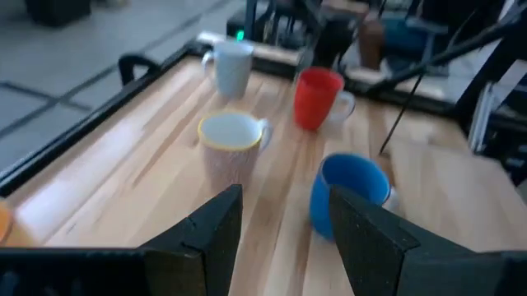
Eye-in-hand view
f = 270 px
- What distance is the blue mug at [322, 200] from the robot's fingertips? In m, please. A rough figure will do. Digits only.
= 0.23
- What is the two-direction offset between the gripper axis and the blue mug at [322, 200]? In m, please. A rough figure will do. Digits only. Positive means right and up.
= (+0.06, -0.11)
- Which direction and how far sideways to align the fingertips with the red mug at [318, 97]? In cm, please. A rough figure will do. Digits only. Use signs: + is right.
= +8
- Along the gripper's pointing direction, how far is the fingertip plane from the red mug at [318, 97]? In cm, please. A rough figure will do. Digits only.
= 39
